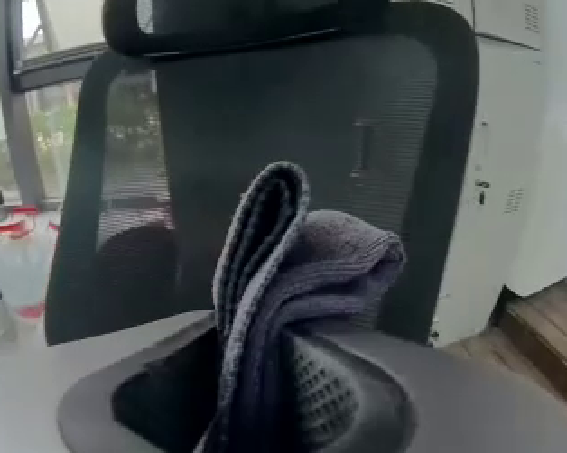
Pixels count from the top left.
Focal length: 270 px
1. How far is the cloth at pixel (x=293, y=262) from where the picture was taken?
approximately 3.9 in
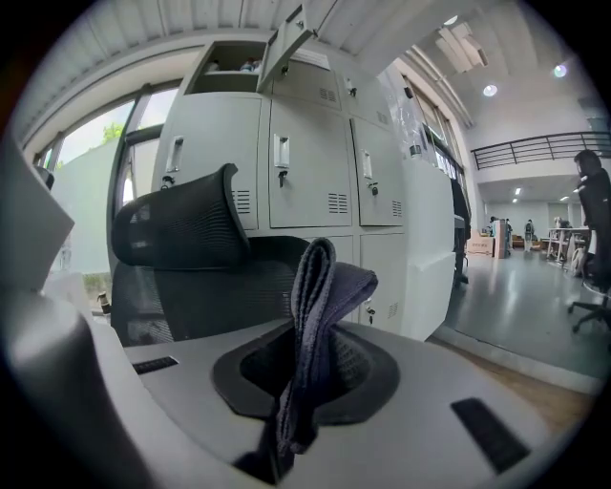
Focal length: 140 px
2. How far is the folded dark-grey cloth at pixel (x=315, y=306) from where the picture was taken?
approximately 3.4 in
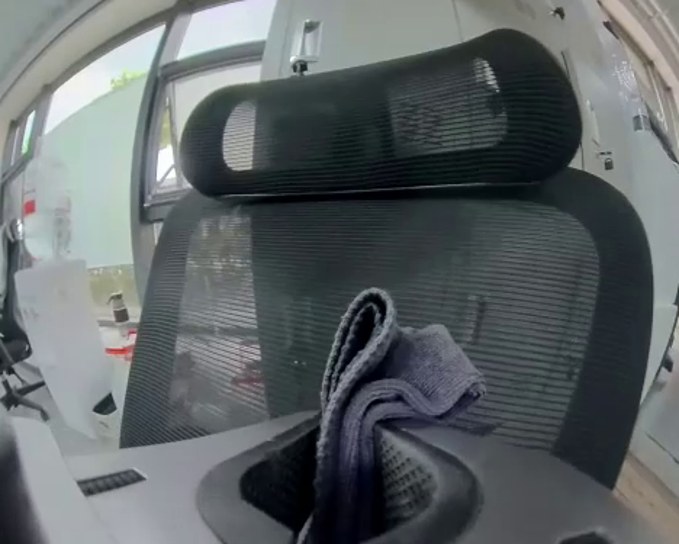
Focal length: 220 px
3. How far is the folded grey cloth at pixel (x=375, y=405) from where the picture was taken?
approximately 3.2 in
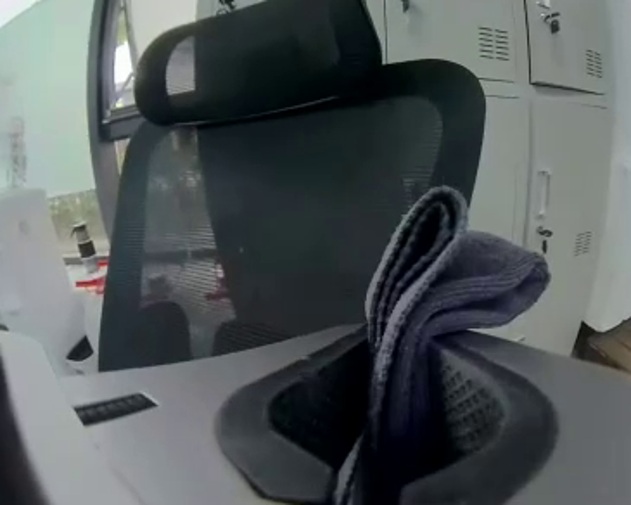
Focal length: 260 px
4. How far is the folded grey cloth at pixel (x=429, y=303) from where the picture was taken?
approximately 3.3 in
